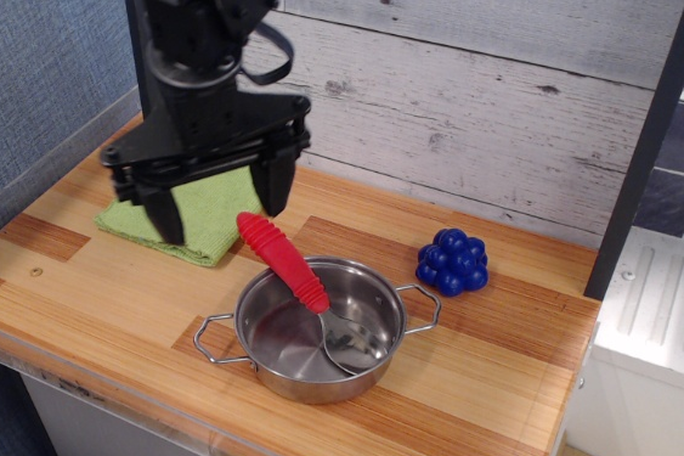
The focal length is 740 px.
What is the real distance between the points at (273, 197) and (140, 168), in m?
0.072
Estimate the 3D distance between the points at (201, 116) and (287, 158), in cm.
5.5
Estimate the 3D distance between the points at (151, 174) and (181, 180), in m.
0.018
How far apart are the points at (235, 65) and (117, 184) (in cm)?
8.8
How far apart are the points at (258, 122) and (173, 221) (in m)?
0.067
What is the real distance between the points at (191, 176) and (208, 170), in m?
0.009
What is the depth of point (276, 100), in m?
0.354
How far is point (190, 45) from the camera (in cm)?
29.0
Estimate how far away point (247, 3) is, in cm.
28.5
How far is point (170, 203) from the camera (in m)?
0.358
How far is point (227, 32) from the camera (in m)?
0.292
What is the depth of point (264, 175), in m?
0.382
